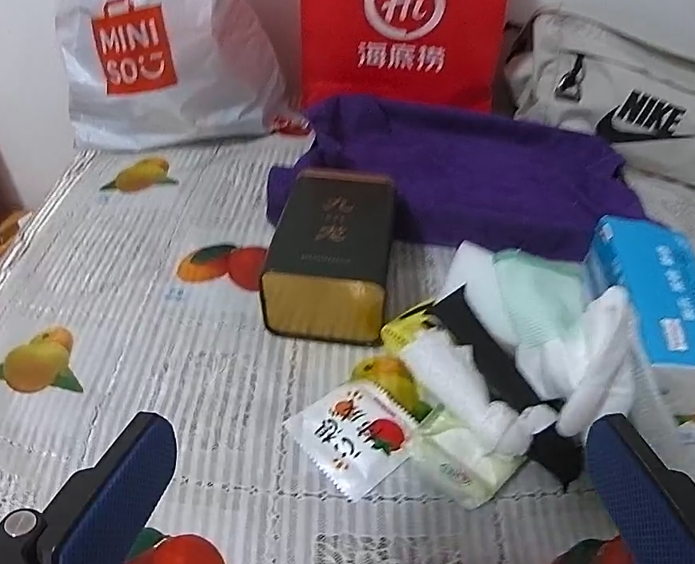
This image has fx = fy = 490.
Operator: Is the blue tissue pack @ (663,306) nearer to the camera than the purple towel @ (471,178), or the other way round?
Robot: The blue tissue pack
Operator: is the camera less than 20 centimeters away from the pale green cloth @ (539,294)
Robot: No
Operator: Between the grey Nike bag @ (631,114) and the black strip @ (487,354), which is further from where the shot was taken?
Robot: The grey Nike bag
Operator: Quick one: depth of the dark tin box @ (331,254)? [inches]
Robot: Roughly 12.2 inches
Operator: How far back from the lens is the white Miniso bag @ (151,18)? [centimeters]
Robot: Roughly 39.0 centimeters
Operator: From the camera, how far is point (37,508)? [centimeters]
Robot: Roughly 22.9 centimeters
